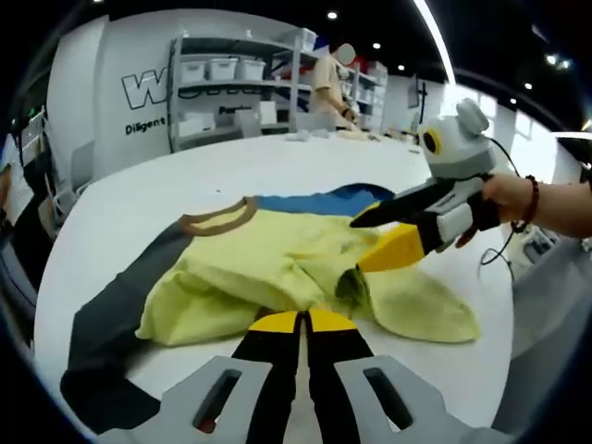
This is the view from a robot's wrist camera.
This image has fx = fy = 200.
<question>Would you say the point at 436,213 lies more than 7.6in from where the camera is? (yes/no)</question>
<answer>no</answer>
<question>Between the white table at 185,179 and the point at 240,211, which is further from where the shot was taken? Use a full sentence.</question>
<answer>In terms of distance to the camera, between the point at 240,211 and the white table at 185,179 the larger belongs to the white table at 185,179.</answer>
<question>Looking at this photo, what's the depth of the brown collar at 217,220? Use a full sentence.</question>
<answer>The camera is separated from the brown collar at 217,220 by 28.9cm.</answer>
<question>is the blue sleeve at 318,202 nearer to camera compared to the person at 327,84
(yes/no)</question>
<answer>yes</answer>
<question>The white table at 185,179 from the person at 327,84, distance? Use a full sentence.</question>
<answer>As the crow flies, the white table at 185,179 to the person at 327,84 is 143.2cm.</answer>
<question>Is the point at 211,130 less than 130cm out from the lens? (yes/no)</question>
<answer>no</answer>
